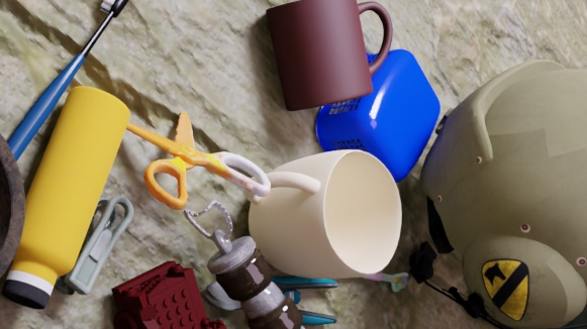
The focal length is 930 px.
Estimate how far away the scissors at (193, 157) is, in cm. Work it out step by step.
Opposite edges: (144, 177), (268, 177)
Physical size across the view ≈ 8.8 cm
Apparent size = 268 - 144 = 124 px
Depth = focal length × physical size / apparent size = 930 × 8.8 / 124 = 66.0 cm
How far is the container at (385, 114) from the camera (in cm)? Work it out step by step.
Opposite edges: (323, 150), (422, 69)
Physical size across the view ≈ 11.5 cm
Apparent size = √((422 - 323)² + (150 - 69)²) = 128 px
Depth = focal length × physical size / apparent size = 930 × 11.5 / 128 = 83.6 cm
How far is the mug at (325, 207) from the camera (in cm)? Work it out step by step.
Opposite edges: (248, 215), (402, 215)
Physical size across the view ≈ 12.1 cm
Apparent size = 402 - 248 = 154 px
Depth = focal length × physical size / apparent size = 930 × 12.1 / 154 = 73.1 cm
